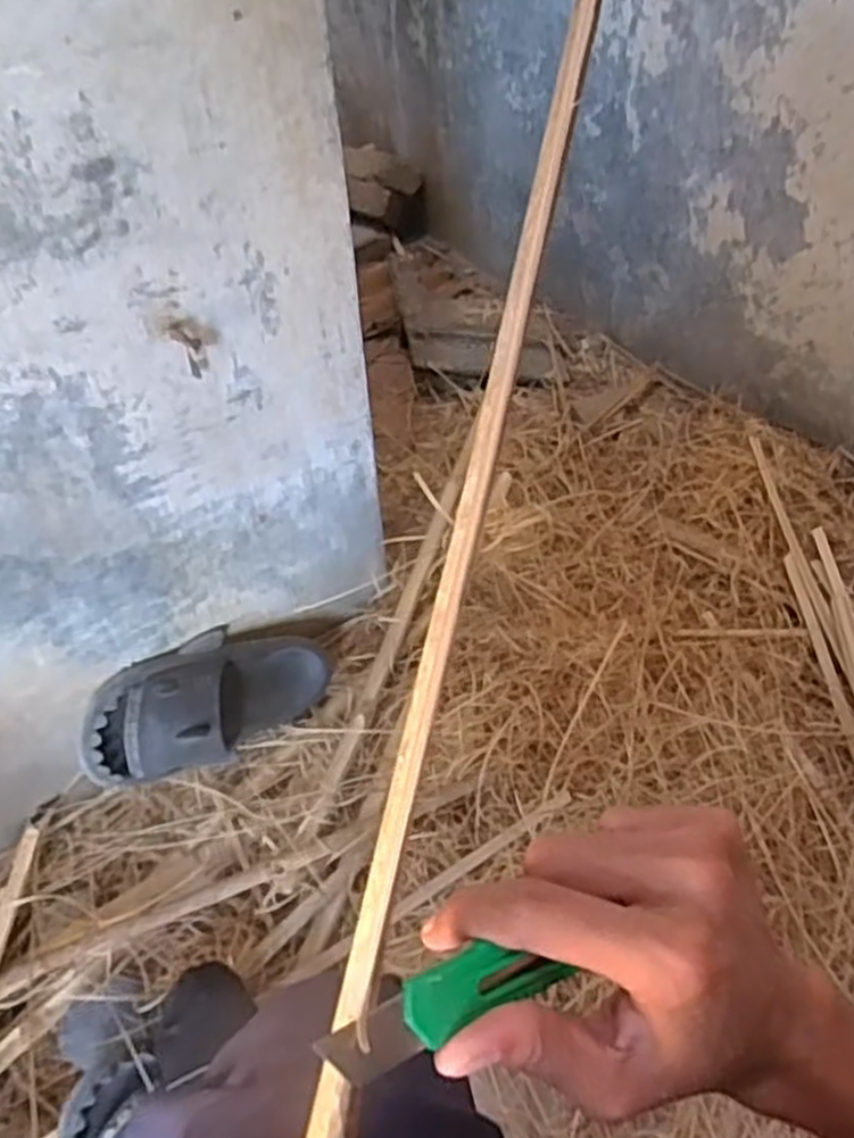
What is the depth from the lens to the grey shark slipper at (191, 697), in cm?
96.9
